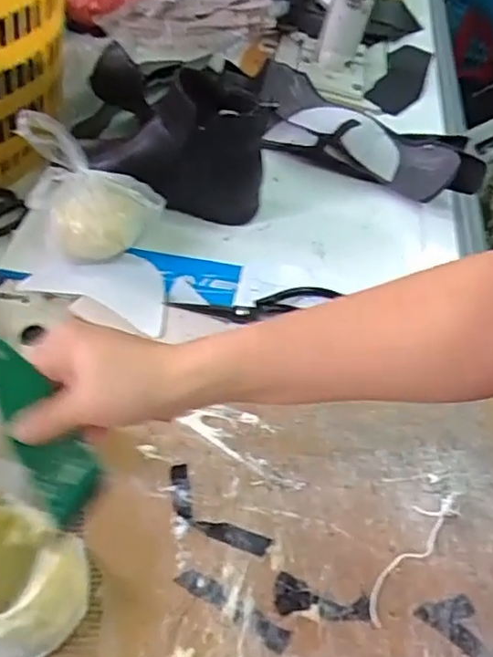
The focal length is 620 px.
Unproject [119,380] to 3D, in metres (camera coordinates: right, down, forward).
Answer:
(-0.067, 0.027, 0.328)

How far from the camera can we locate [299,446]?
494 millimetres

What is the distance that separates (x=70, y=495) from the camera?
14.84 inches

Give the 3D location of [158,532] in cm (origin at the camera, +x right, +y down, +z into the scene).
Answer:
(-6.2, 14.3, 44.4)

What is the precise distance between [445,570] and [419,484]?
0.205ft

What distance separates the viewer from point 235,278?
648 millimetres

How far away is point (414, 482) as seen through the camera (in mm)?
482

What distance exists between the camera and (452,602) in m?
0.428

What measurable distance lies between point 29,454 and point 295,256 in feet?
1.279

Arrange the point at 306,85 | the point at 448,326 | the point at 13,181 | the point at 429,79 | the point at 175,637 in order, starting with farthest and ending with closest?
the point at 429,79 → the point at 306,85 → the point at 13,181 → the point at 175,637 → the point at 448,326

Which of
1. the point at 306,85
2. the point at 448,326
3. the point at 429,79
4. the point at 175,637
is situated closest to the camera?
the point at 448,326

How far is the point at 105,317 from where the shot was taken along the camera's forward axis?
0.581 meters

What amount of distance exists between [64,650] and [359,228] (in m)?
0.512

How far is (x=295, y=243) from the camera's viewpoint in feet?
2.244

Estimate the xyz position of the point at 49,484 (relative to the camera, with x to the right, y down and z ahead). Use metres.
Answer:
(-0.116, 0.092, 0.370)

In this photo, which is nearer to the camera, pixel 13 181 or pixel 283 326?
pixel 283 326

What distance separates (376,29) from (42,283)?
76.8 cm

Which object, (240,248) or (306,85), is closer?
(240,248)

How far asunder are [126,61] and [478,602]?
2.153 feet

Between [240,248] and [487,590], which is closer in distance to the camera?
[487,590]

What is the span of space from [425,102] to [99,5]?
58.5 cm

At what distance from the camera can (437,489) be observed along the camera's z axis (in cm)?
47.8

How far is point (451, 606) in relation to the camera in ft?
1.402
